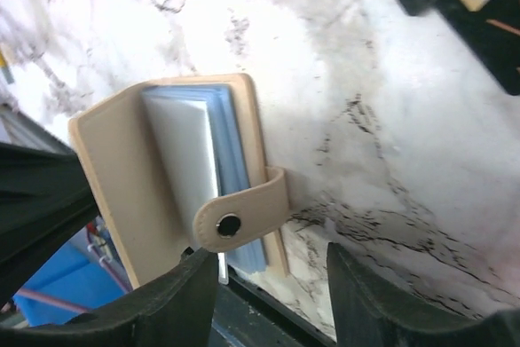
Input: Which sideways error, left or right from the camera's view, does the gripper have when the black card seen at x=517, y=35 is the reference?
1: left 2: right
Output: 1
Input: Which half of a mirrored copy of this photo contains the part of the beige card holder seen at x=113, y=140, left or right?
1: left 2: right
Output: 2
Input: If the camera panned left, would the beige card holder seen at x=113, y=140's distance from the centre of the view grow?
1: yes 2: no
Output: 2
